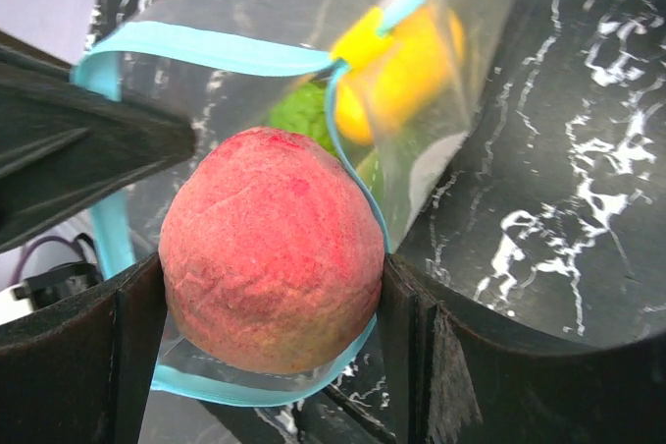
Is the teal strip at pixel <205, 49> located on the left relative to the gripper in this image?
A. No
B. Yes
B

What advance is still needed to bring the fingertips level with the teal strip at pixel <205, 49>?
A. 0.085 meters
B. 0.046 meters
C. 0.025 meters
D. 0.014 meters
C

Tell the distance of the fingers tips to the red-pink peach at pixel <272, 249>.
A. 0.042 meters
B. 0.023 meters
A

